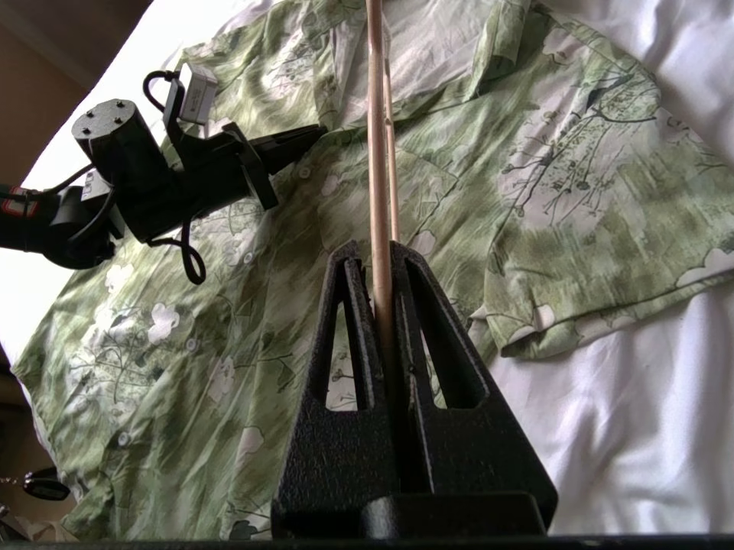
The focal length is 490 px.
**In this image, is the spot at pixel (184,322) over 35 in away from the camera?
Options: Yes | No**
No

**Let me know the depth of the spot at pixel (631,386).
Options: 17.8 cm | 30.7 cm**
30.7 cm

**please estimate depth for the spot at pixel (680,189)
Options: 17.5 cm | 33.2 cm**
33.2 cm

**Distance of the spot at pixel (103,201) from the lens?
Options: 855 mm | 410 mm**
410 mm

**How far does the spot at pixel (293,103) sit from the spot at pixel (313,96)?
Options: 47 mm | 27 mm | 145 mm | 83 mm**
27 mm

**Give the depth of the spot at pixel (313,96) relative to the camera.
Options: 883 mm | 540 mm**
540 mm

